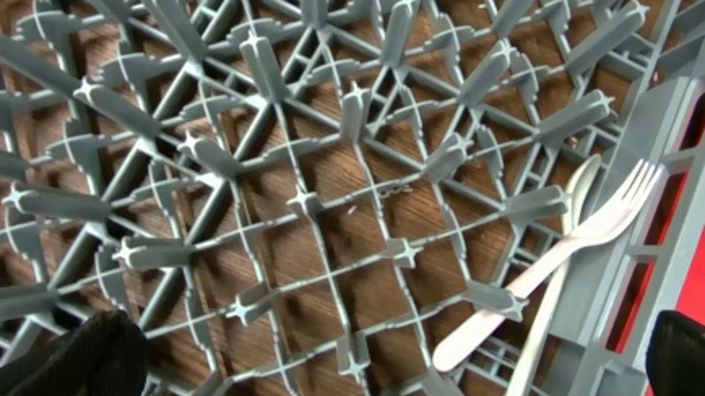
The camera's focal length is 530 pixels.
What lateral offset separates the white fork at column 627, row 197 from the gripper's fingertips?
right by 12.2 cm
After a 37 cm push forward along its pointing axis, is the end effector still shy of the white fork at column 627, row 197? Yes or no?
no
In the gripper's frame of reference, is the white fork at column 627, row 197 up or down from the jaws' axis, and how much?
down by 7.1 cm
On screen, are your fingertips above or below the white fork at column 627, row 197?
below
